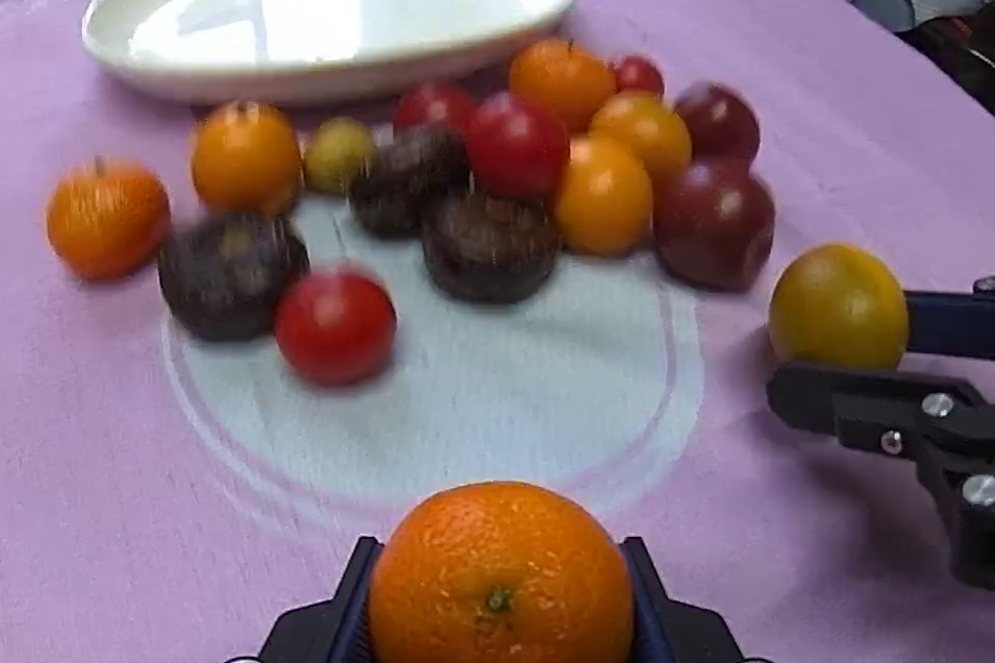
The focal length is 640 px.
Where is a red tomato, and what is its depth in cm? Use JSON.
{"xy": [337, 320], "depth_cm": 15.2}
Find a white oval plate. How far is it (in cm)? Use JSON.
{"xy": [348, 5], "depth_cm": 29.2}
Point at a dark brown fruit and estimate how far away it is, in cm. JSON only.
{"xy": [226, 273], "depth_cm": 16.0}
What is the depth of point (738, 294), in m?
0.199
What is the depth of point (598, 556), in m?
0.099
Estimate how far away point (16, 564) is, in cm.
12.7
